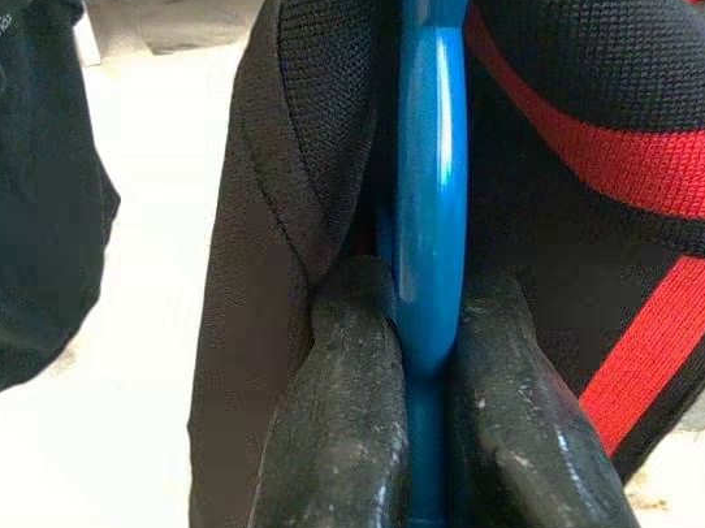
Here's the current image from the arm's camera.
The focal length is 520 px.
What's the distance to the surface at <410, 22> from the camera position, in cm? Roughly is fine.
Roughly 7 centimetres.
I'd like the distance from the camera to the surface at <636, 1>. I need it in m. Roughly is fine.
Maybe 0.07 metres.
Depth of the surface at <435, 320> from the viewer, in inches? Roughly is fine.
Depth: 3 inches.
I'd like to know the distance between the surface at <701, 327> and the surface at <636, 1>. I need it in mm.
Looks like 54 millimetres.
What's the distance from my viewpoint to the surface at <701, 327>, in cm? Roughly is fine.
About 9 centimetres from the camera.
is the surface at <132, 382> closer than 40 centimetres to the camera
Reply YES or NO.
NO
